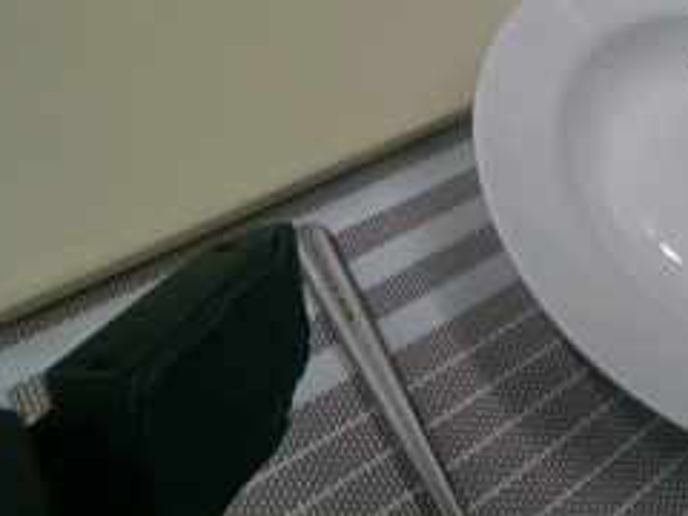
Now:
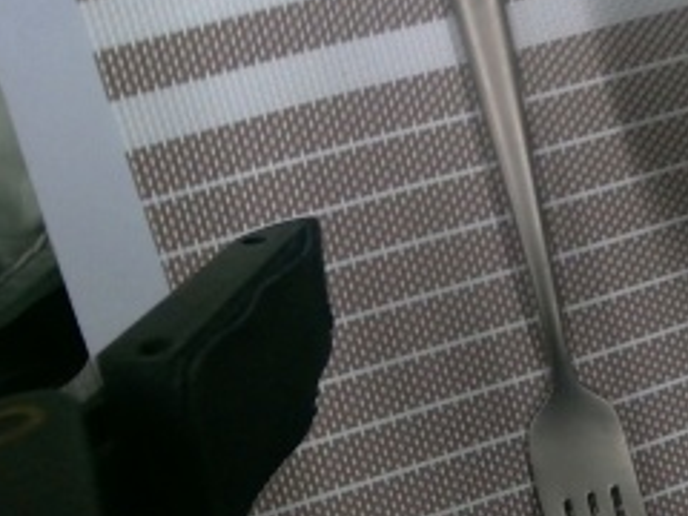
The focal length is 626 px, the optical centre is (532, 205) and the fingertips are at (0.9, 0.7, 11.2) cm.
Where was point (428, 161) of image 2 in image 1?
[342, 462]
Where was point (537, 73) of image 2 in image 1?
[413, 365]
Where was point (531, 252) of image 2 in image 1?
[447, 511]
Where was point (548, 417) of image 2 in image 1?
out of view
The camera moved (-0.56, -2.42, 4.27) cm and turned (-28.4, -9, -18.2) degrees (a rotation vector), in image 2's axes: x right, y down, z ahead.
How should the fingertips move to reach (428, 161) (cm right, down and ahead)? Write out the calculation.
Match in image 1: (342, 462)
Lens distortion: small
Corrected for the turn = (342, 462) rotated by (28.4, 9, 18.2) degrees = (436, 89)
Disparity in y = 89 - 161 = -72 px
Pixels from centre = 89 - 205 = -116 px
Depth = (focal length * move down - pixels from centre * move ahead) / disparity = (626 * (-2.42) - (-116) * 4.27) / (-72) = (-1514.92 - (-495.32)) / (-72) = -1019.6 / (-72) = 14.2 cm
Right of the camera = (x - centre x) * depth / focal length = (428 - 532) * 14.2 / 626 = -2.4 cm
Down from the camera = (y - centre y) * depth / focal length = (161 - 205) * 14.2 / 626 = -1.0 cm
From the fingertips = (right, down, depth) - fingertips = (-2.4, -1.0, 14.2) - (0.9, 0.7, 11.2) = (-3.3, -1.7, 3.0) cm
Would the fingertips close on that exact spot? no
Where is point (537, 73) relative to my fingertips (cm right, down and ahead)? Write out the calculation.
Match in image 1: (413, 365)
Lens distortion: small
Corrected for the turn = (413, 365) rotated by (28.4, 9, 18.2) degrees = (519, 23)
Disparity in y = 23 - 73 = -50 px
Pixels from centre = 23 - 205 = -182 px
Depth = (focal length * move down - pixels from centre * move ahead) / disparity = (626 * (-2.42) - (-182) * 4.27) / (-50) = (-1514.92 - (-777.14)) / (-50) = -737.78 / (-50) = 14.8 cm
Right of the camera = (x - centre x) * depth / focal length = (537 - 532) * 14.8 / 626 = 0.1 cm
Down from the camera = (y - centre y) * depth / focal length = (73 - 205) * 14.8 / 626 = -3.1 cm
From the fingertips = (right, down, depth) - fingertips = (0.1, -3.1, 14.8) - (0.9, 0.7, 11.2) = (-0.8, -3.8, 3.6) cm
Would the fingertips close on that exact spot? no
